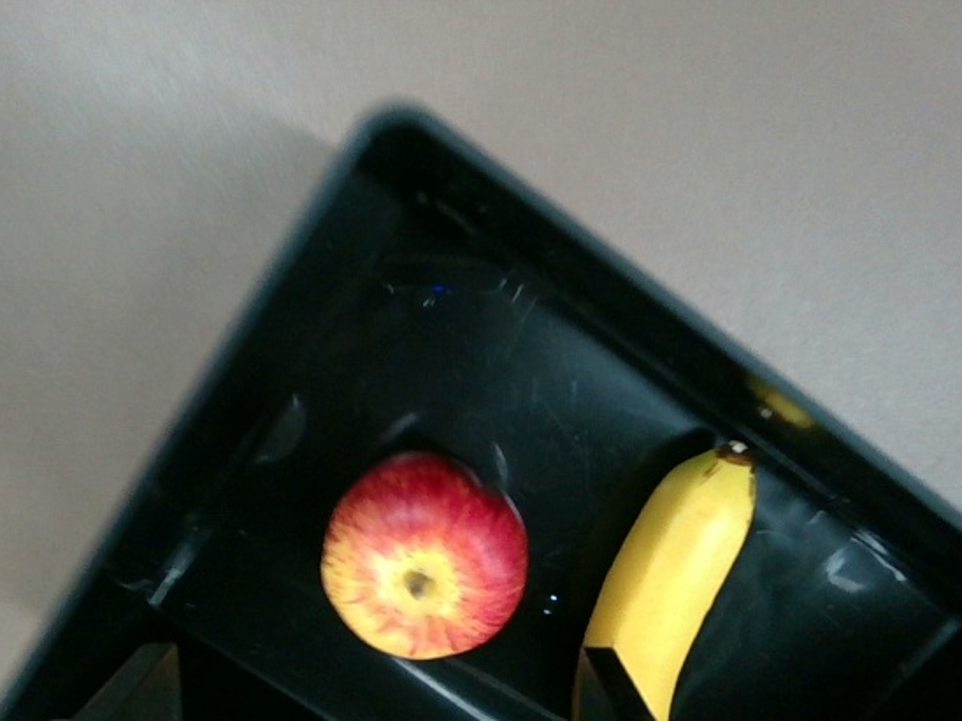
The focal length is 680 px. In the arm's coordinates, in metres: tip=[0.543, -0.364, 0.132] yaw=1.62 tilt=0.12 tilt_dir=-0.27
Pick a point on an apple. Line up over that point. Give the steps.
Apple: at (425, 551)
Going straight down, the gripper lands at: (398, 570)
Error right in the picture ≈ 0.009 m
Error up in the picture ≈ 0.007 m
Picture right, in the arm's axes = (cos(yaw), sin(yaw)) = (cos(1.62), sin(1.62)) = (-0.049, 0.999)
Picture up, in the arm's axes = (-sin(yaw), cos(yaw)) = (-0.999, -0.049)
Move = error right · picture right + error up · picture up = 0.009 · (-0.049, 0.999) + 0.007 · (-0.999, -0.049) = (-0.007, 0.009) m
New position = tip + move = (0.543, -0.364) + (-0.007, 0.009) = (0.536, -0.355) m
Length of the move = √((-0.007)² + 0.009²) = 0.011 m
Lined up before moving (within 0.02 m)? 0.011 < 0.02, so yes
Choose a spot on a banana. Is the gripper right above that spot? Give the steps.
Banana: at (674, 560)
Going straight down, the gripper lands at: (398, 570)
Error right in the picture ≈ 0.103 m
Error up in the picture ≈ -0.009 m
Picture right, in the arm's axes = (cos(yaw), sin(yaw)) = (cos(1.62), sin(1.62)) = (-0.049, 0.999)
Picture up, in the arm's axes = (-sin(yaw), cos(yaw)) = (-0.999, -0.049)
Move = error right · picture right + error up · picture up = 0.103 · (-0.049, 0.999) + (-0.009) · (-0.999, -0.049) = (0.004, 0.103) m
New position = tip + move = (0.543, -0.364) + (0.004, 0.103) = (0.547, -0.261) m
Length of the move = √(0.004² + 0.103²) = 0.103 m
Lined up (within 0.02 m)? 0.103 ≥ 0.02, so no
